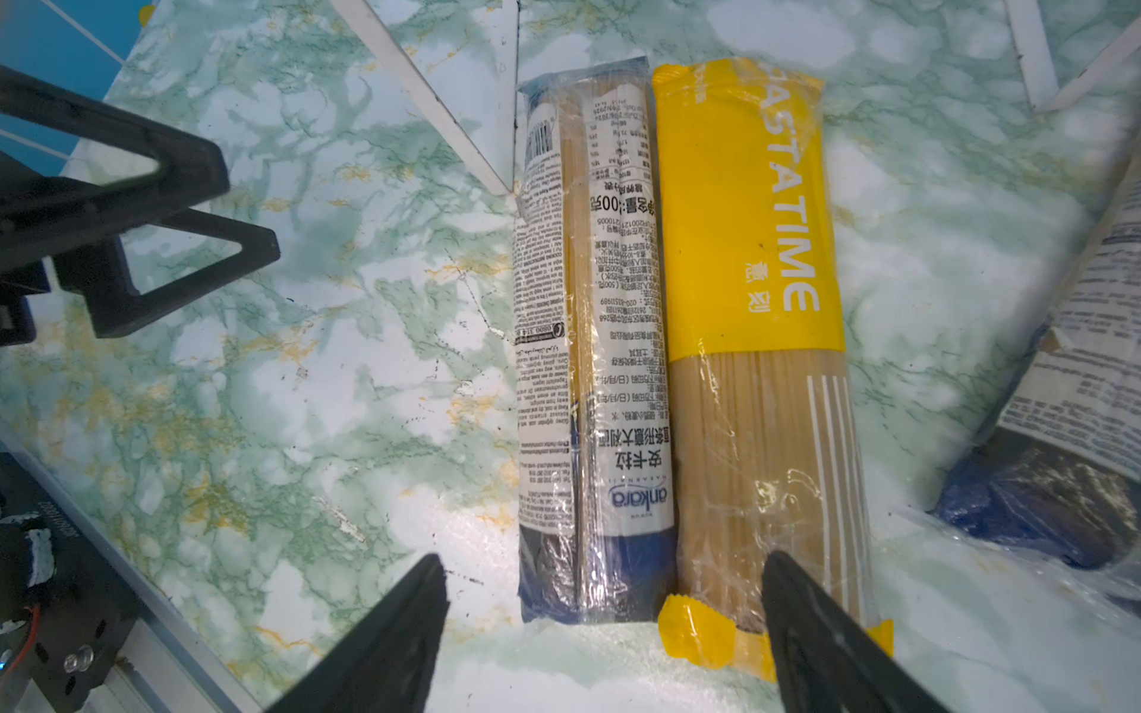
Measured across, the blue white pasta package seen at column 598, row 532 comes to 0.075 metres.
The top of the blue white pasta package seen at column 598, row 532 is 0.034 metres above the work surface.
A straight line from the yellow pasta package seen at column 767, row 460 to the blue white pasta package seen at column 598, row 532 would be 0.076 metres long.
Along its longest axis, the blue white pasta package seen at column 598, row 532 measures 0.257 metres.
